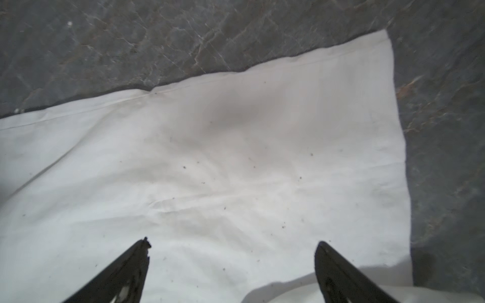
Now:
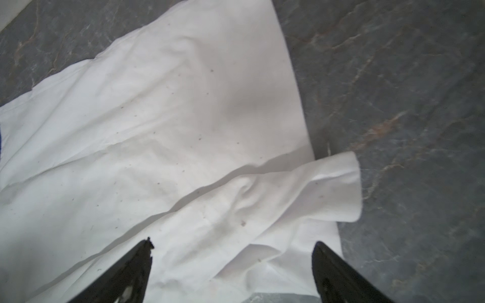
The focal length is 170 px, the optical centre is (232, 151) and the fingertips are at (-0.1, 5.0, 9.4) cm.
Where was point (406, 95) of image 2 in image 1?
[422, 59]
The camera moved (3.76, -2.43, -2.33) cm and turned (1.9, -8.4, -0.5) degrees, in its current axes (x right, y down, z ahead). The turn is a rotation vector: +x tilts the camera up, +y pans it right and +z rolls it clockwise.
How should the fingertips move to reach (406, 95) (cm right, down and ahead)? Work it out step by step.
In image 1: (422, 59)
Lens distortion: small
Corrected for the turn = (422, 59) rotated by (-1.9, 8.4, 0.5) degrees = (486, 50)
Parallax in x = 486 - 406 = 80 px
Pixels from centre = 486 - 232 = 254 px
Depth = (focal length * move right - pixels from centre * move ahead) / parallax = (170 * 3.76 - 254 * (-2.33)) / 80 = (639.2 - (-591.82)) / 80 = 1231.02 / 80 = 15.4 cm
Right of the camera ≈ 15.8 cm
Down from the camera ≈ -4.8 cm
Offset = (right, down, depth) - fingertips = (15.8, -4.8, 15.4) - (-0.1, 5.0, 9.4) = (15.9, -9.8, 6.0) cm
Between the fingers? no
